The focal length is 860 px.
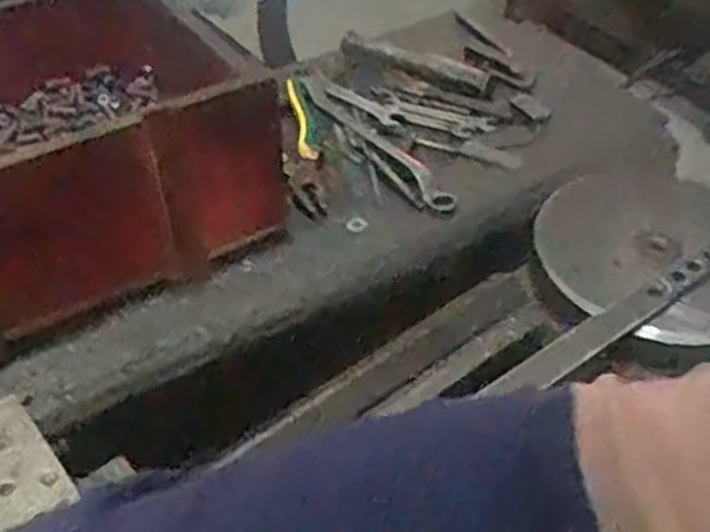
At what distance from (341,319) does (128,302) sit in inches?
6.99

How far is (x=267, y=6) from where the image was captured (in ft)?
3.184

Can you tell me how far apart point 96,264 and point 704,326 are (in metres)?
0.468

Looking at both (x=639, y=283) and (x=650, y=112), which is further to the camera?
(x=650, y=112)

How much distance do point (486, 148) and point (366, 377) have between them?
0.318 meters

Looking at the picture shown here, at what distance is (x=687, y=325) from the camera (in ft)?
2.072

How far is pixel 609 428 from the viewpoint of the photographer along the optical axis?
0.329 m

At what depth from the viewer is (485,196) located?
2.622 feet

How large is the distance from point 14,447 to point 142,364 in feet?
0.572

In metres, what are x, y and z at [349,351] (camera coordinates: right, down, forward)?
(-0.005, 0.071, 0.717)

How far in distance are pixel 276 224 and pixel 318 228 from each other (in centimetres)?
4.0

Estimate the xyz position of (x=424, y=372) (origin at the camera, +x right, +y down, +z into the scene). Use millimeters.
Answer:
(51, 79, 644)

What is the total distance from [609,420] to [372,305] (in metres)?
0.420

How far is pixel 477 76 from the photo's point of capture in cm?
91.0

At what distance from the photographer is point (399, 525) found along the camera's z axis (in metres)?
0.600

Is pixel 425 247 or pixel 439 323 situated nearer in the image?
pixel 439 323

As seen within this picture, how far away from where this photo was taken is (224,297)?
0.710 meters

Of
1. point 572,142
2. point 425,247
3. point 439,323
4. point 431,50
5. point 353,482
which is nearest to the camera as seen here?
point 353,482

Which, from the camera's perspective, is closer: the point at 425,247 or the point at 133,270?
the point at 133,270

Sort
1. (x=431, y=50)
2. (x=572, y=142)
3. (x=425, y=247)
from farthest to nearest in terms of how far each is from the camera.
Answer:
(x=431, y=50), (x=572, y=142), (x=425, y=247)

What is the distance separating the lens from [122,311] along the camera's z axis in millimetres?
688

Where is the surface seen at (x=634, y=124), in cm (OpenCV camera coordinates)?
(28.3, -14.3, 87.5)

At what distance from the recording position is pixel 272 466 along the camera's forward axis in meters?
0.590
